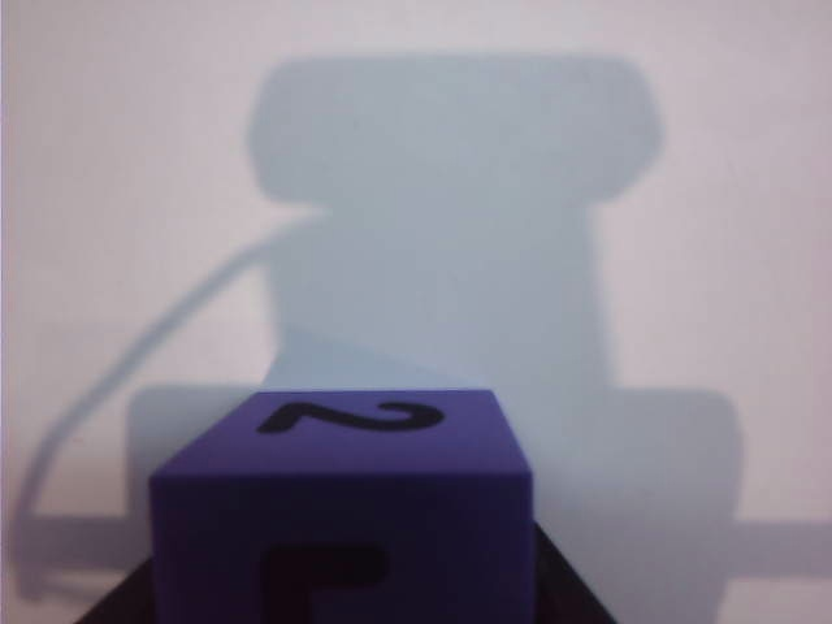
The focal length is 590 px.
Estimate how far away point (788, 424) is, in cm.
13.5
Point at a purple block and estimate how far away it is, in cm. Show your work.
Position in the image: (319, 507)
Opposite edges: (152, 507), (531, 507)
Apparent size = 531 - 152 = 379 px
Physical size ~ 5.1 cm
Depth = focal length * physical size / apparent size = 590 * 5.1 / 379 = 7.9 cm
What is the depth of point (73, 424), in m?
0.133
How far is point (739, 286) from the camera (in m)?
0.132
